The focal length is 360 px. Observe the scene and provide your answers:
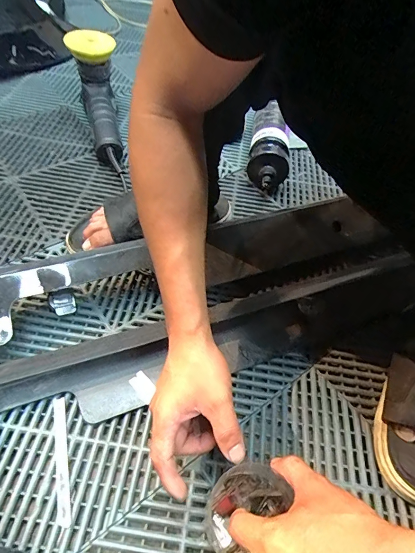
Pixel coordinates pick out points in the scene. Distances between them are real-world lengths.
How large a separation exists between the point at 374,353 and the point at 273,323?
15.7 cm

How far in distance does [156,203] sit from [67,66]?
816 mm

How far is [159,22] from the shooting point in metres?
0.28

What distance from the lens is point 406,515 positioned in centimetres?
38.9

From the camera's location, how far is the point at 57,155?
0.73 meters

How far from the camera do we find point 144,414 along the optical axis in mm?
441

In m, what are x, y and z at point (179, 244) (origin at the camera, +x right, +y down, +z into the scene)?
(-0.028, -0.032, 0.352)

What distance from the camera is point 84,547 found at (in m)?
0.35

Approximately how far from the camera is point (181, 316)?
350 mm

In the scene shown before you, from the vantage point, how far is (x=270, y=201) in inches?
27.89

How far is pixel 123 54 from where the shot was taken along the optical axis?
3.336ft

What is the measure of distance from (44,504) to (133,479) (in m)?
0.09

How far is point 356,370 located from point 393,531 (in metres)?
0.27

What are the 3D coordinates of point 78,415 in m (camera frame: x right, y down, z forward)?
(-0.154, 0.167, 0.431)

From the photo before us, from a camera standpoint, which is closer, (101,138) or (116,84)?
(101,138)

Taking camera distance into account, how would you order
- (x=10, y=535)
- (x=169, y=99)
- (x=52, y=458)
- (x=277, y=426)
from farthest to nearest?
(x=277, y=426) > (x=52, y=458) > (x=10, y=535) > (x=169, y=99)

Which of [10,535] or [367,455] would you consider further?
[367,455]

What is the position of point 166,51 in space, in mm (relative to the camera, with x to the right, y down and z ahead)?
(-33, -182, 290)

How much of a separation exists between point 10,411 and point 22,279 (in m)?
0.16

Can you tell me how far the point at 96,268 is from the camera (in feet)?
1.60

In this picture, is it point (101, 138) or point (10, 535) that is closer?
point (10, 535)

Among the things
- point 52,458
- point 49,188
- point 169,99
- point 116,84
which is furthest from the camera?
point 116,84

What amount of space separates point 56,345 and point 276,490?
0.33 meters
